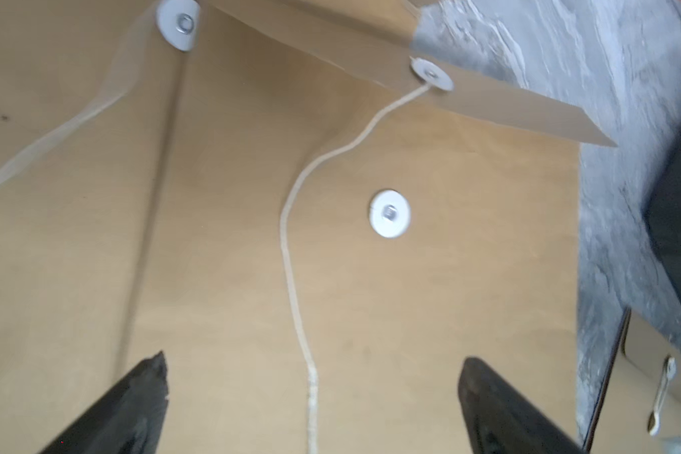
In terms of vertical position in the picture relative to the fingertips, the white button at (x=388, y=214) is further up.
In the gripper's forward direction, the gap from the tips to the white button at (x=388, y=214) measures 12 cm.
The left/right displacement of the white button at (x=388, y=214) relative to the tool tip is 5 cm right.
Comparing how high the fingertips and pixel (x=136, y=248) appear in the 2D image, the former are lower.
